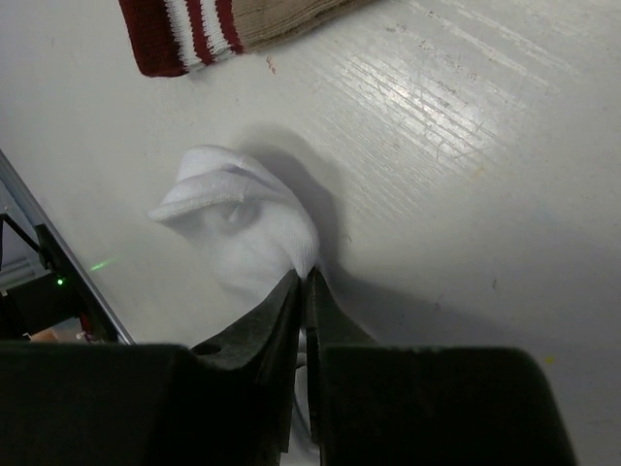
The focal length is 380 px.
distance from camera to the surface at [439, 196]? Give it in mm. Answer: 104 mm
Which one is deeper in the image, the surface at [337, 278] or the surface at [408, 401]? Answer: The surface at [337, 278]
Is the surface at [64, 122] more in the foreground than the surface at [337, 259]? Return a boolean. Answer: False
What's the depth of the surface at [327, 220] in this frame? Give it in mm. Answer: 137 mm
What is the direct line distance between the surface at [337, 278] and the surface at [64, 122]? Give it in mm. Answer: 282 mm
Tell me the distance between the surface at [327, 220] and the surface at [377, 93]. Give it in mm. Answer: 49 mm
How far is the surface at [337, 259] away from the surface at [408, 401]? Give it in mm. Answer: 110 mm
